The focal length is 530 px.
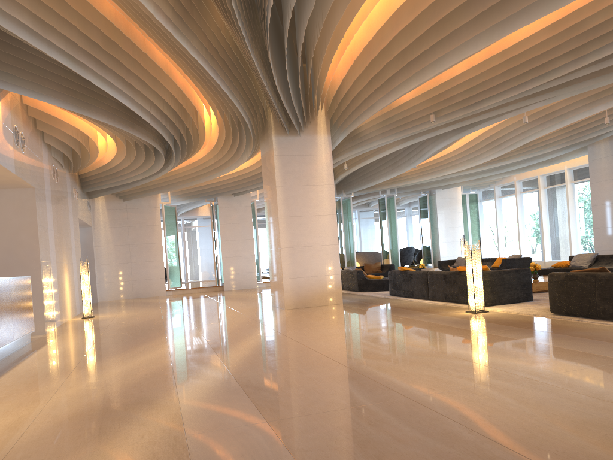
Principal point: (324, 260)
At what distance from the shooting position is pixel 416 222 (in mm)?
30037

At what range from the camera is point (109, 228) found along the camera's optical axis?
18920 mm

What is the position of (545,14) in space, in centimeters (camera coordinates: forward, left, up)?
(587, -244, 273)

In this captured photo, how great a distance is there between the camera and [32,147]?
943 cm

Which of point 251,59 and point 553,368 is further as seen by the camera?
point 251,59

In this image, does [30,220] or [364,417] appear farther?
[30,220]

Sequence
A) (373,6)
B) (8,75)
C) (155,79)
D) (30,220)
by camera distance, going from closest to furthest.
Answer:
(373,6), (8,75), (155,79), (30,220)

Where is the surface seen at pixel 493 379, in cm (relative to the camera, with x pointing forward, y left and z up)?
(402, -128, -90)

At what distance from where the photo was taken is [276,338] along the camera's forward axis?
22.6ft

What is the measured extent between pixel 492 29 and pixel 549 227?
1507 cm

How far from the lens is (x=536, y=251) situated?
20.9 meters

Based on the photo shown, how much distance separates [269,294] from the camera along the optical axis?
15.8 m

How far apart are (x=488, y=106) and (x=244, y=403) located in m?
7.91

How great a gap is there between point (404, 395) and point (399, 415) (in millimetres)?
482

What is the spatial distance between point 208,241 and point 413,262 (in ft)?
35.4

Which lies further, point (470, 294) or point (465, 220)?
point (465, 220)

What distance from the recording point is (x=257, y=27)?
21.6 ft

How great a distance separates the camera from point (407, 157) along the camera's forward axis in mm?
15559

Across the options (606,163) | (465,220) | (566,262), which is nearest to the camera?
(566,262)

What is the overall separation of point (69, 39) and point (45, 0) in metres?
0.88

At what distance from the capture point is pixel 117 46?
6.87 m

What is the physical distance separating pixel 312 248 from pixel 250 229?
9.65 metres

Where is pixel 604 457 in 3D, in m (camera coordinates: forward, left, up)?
(2.45, -1.29, -0.91)
